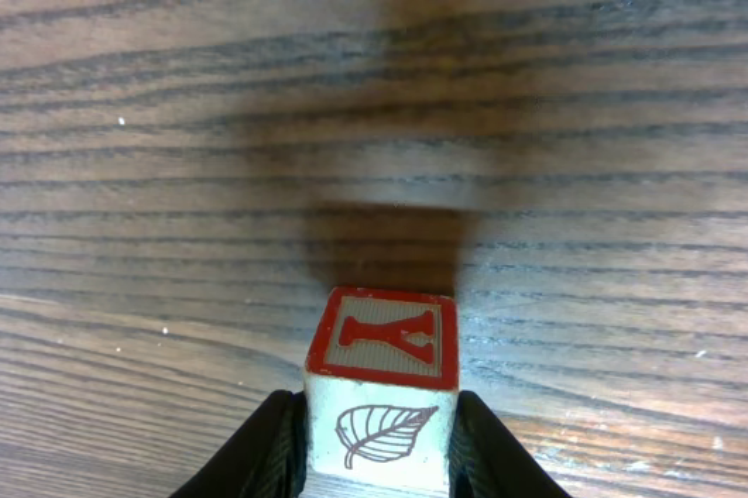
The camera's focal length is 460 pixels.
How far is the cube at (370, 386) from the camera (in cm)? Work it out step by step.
Physical span ≈ 2.9 cm
Endpoints: (305, 381), (457, 394)
Span in pixels = √((457 - 305)² + (394 - 381)²) = 153 px
Depth = focal length · physical span / span in pixels = 460 · 2.9 / 153 = 8.7 cm
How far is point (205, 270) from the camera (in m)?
0.12
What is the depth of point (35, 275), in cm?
12.5
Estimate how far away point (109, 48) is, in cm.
9.1
